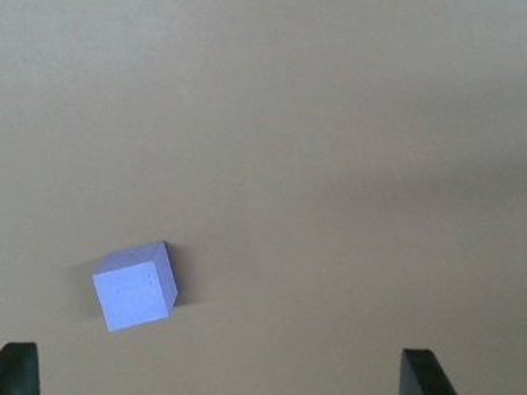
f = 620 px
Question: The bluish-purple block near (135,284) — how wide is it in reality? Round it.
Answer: 8 cm

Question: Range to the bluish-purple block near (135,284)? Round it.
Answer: 59 cm

